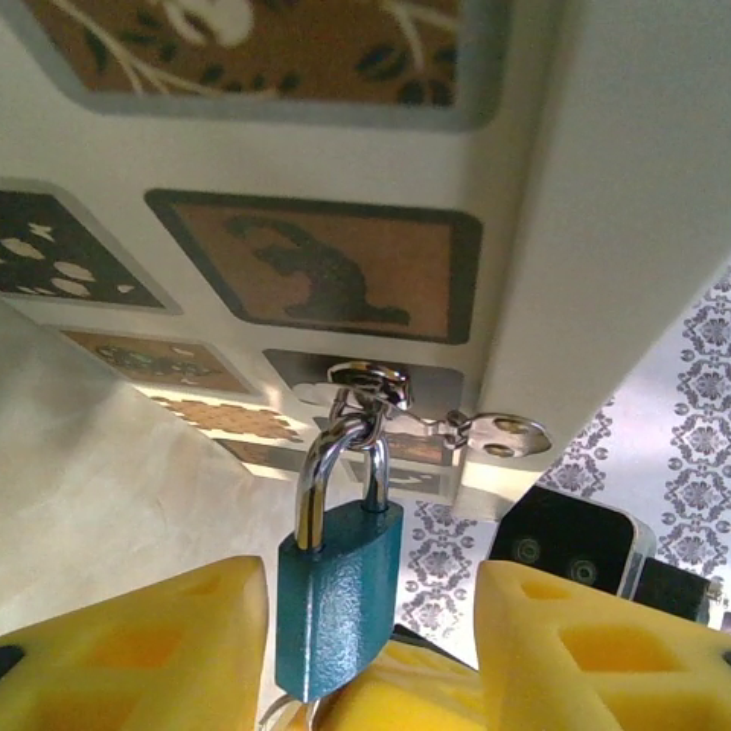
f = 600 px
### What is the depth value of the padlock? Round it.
3 inches

